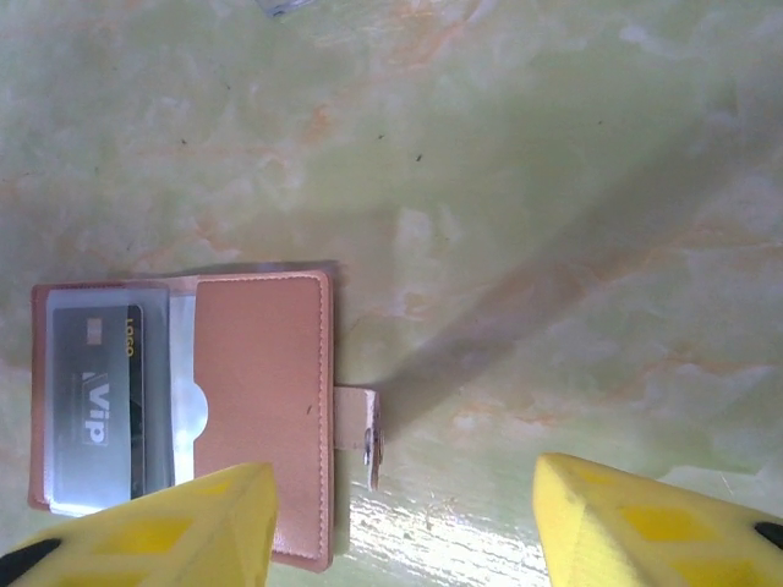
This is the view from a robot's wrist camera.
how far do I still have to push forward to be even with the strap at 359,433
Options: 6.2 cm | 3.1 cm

6.2 cm

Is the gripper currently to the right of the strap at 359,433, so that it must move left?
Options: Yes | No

Yes

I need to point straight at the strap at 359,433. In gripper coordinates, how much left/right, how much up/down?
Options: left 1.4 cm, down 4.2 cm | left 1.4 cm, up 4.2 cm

left 1.4 cm, down 4.2 cm

